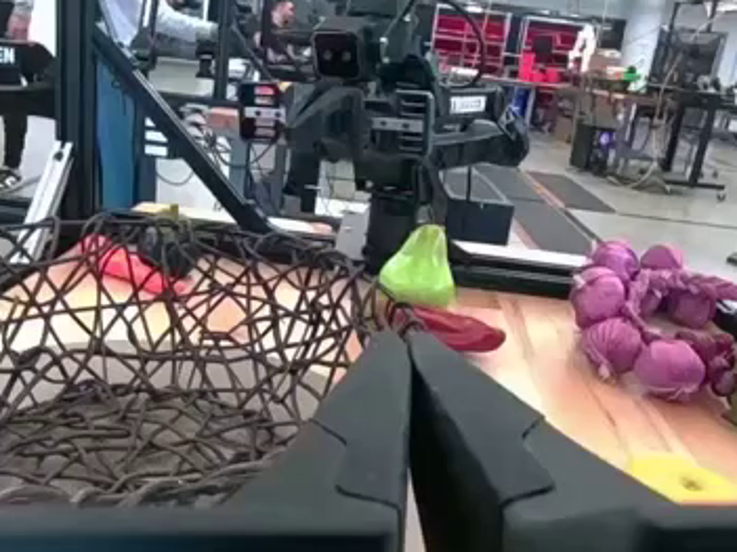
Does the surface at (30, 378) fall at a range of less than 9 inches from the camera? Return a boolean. False
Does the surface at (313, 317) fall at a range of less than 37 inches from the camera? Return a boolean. True
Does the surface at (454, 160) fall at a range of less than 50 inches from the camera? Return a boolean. True
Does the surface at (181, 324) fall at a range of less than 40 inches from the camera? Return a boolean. True
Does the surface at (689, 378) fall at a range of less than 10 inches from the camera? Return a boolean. False
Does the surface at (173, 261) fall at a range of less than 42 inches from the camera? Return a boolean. True
